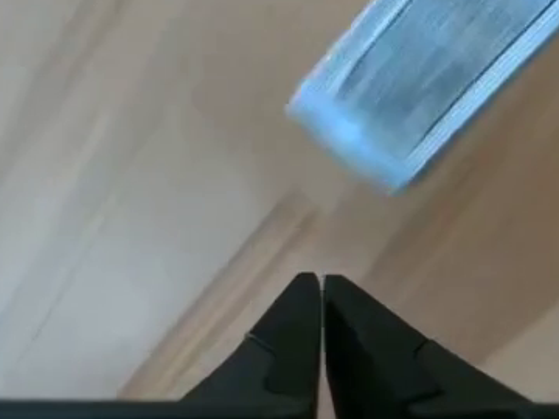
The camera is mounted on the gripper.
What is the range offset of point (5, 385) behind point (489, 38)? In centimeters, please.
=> 3.8 centimeters
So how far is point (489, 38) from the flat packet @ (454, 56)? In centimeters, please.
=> 0.8 centimeters
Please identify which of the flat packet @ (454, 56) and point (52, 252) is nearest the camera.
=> the flat packet @ (454, 56)
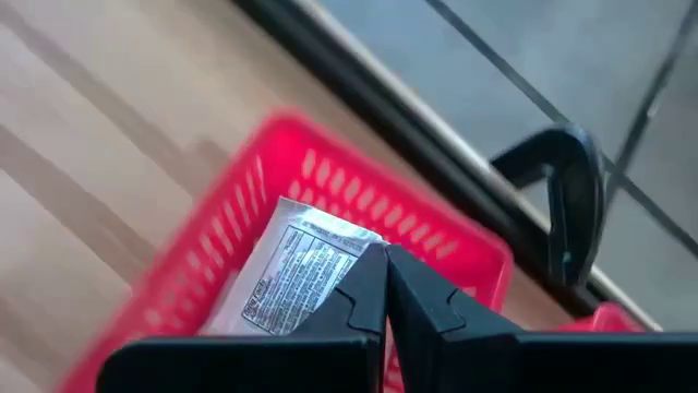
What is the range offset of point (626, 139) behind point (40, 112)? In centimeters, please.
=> 136.3 centimeters
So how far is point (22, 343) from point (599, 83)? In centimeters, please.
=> 200.5 centimeters
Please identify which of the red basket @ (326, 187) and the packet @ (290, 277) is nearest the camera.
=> the packet
